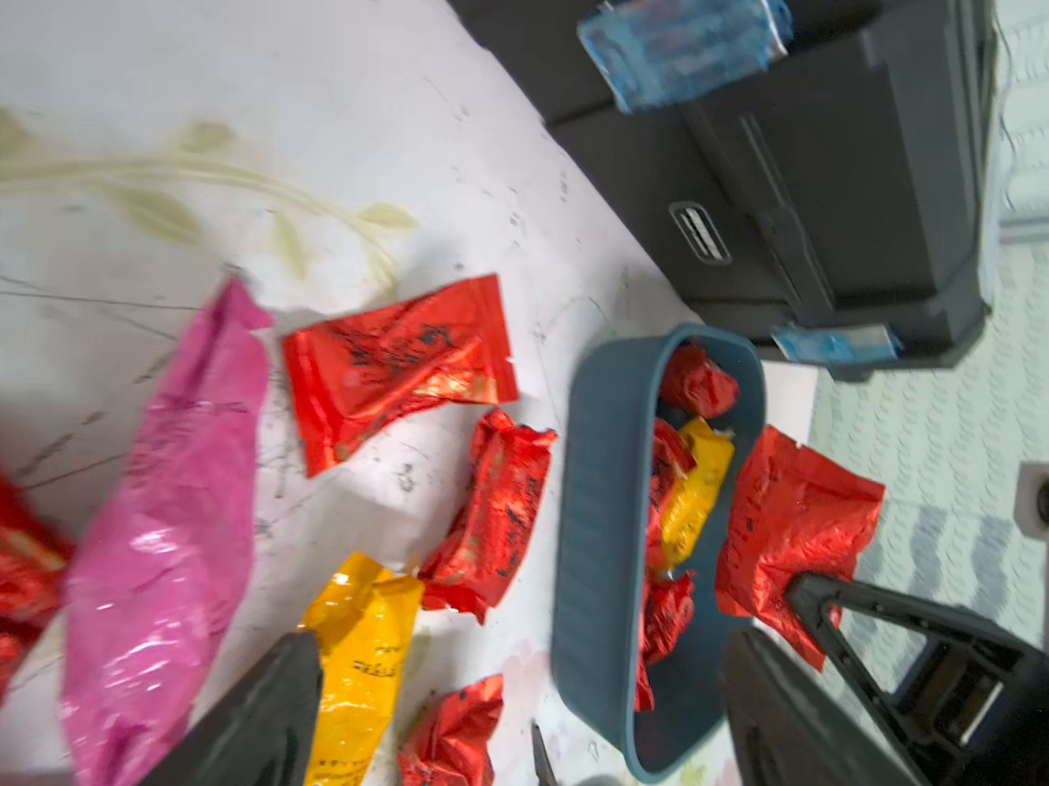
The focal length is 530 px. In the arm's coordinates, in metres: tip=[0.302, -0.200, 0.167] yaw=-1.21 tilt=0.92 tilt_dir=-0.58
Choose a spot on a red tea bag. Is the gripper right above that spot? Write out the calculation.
Red tea bag: pixel (465, 575)
Spot straight below the gripper: (260, 530)
Error right in the picture ≈ 0.088 m
Error up in the picture ≈ -0.036 m
Picture right, in the arm's axes = (cos(yaw), sin(yaw)) = (cos(-1.21), sin(-1.21)) = (0.353, -0.936)
Picture up, in the arm's axes = (-sin(yaw), cos(yaw)) = (0.936, 0.353)
Move = error right × picture right + error up × picture up = 0.088 × (0.353, -0.936) + (-0.036) × (0.936, 0.353) = (-0.003, -0.095) m
Target = tip + move = (0.302, -0.200) + (-0.003, -0.095) = (0.299, -0.295) m
Length of the move = √((-0.003)² + (-0.095)²) = 0.095 m
Lined up (within 0.02 m)? 0.095 ≥ 0.02, so no
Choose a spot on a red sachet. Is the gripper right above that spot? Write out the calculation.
Red sachet: pixel (382, 364)
Spot straight below the gripper: (260, 530)
Error right in the picture ≈ 0.053 m
Error up in the picture ≈ 0.053 m
Picture right, in the arm's axes = (cos(yaw), sin(yaw)) = (cos(-1.21), sin(-1.21)) = (0.353, -0.936)
Picture up, in the arm's axes = (-sin(yaw), cos(yaw)) = (0.936, 0.353)
Move = error right × picture right + error up × picture up = 0.053 × (0.353, -0.936) + 0.053 × (0.936, 0.353) = (0.068, -0.031) m
Target = tip + move = (0.302, -0.200) + (0.068, -0.031) = (0.370, -0.231) m
Length of the move = √(0.068² + (-0.031)²) = 0.075 m
Lined up (within 0.02 m)? 0.075 ≥ 0.02, so no
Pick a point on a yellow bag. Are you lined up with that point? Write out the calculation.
Yellow bag: pixel (713, 449)
Spot straight below the gripper: (260, 530)
Error right in the picture ≈ 0.295 m
Error up in the picture ≈ -0.002 m
Picture right, in the arm's axes = (cos(yaw), sin(yaw)) = (cos(-1.21), sin(-1.21)) = (0.353, -0.936)
Picture up, in the arm's axes = (-sin(yaw), cos(yaw)) = (0.936, 0.353)
Move = error right × picture right + error up × picture up = 0.295 × (0.353, -0.936) + (-0.002) × (0.936, 0.353) = (0.102, -0.277) m
Target = tip + move = (0.302, -0.200) + (0.102, -0.277) = (0.404, -0.477) m
Length of the move = √(0.102² + (-0.277)²) = 0.295 m
Lined up (within 0.02 m)? 0.295 ≥ 0.02, so no
